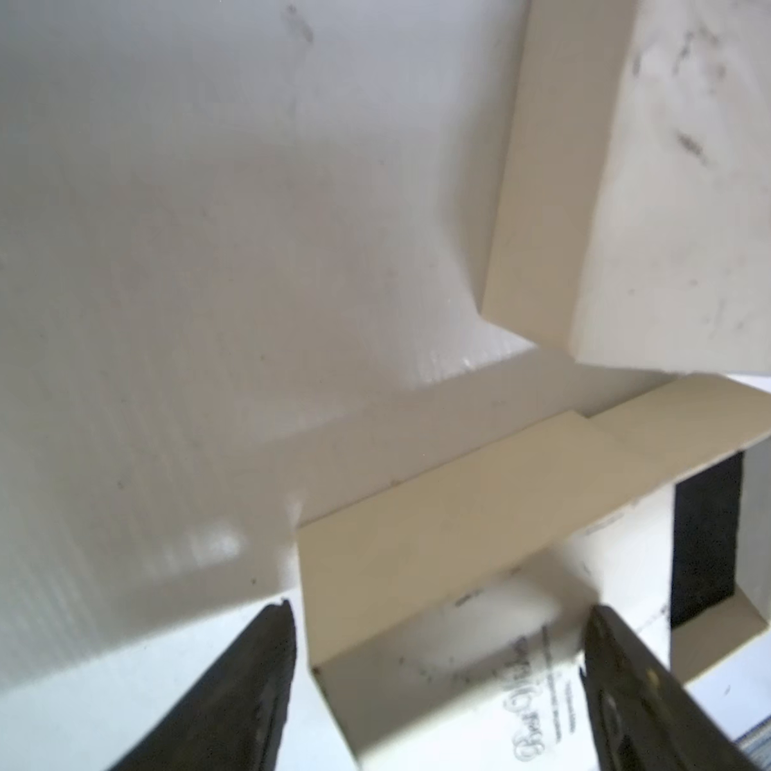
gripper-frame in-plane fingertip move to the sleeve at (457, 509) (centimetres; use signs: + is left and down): (-0.4, -2.2)
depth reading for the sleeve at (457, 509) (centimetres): 9.4
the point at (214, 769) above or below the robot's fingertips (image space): below
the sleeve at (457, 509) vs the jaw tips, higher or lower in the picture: higher
